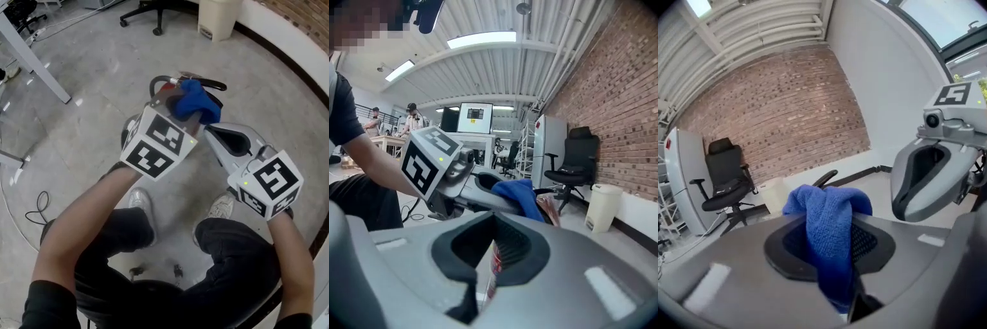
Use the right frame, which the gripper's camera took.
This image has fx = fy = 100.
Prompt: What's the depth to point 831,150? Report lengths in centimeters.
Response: 131.2

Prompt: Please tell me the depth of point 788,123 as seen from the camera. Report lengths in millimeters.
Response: 1205

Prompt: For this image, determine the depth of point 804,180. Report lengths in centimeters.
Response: 127.4

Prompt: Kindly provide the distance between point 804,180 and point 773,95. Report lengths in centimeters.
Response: 129.4

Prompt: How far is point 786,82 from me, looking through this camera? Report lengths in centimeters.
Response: 112.0

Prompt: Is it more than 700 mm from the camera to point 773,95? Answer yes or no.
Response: Yes.

